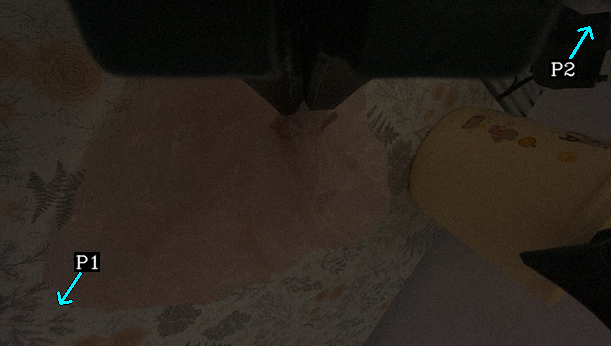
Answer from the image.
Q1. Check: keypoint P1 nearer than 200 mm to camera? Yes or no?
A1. No.

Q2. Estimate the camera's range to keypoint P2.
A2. About 367 mm.

